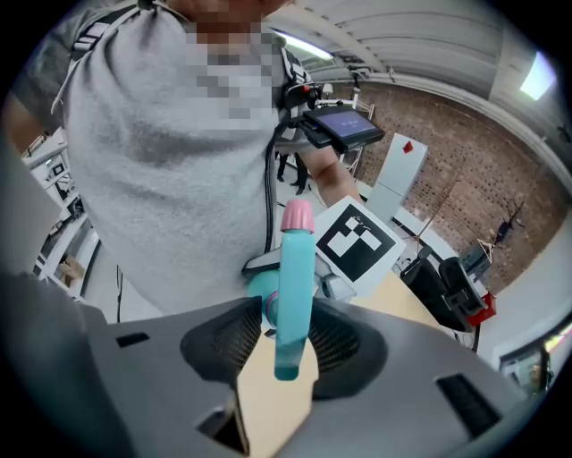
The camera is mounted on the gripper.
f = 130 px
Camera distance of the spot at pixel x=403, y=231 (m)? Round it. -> It's roughly 2.1 m from the lens.
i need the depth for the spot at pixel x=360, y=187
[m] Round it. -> Estimated at 2.8 m.
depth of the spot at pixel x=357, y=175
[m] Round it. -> 2.8 m, roughly.
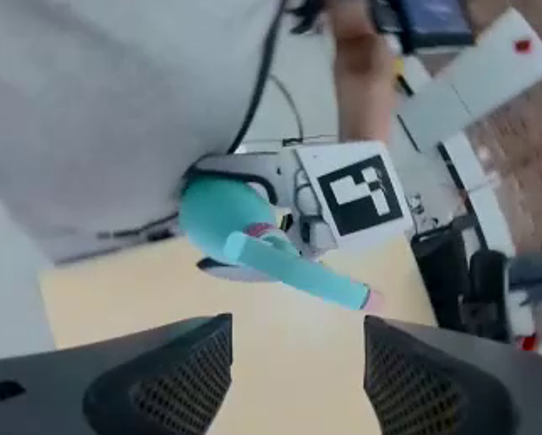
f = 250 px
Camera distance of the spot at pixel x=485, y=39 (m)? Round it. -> It's roughly 1.3 m from the lens.
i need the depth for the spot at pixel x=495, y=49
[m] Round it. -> Estimated at 1.3 m.
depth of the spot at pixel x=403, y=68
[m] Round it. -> 2.5 m, roughly.
